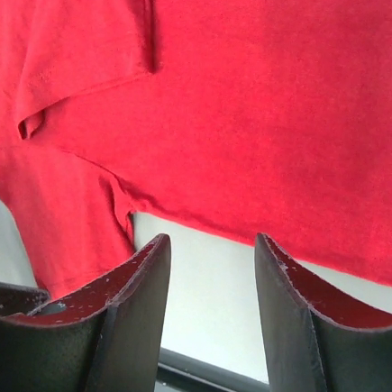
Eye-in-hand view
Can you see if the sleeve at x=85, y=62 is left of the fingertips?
yes
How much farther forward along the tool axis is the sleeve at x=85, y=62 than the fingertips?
6.3 in
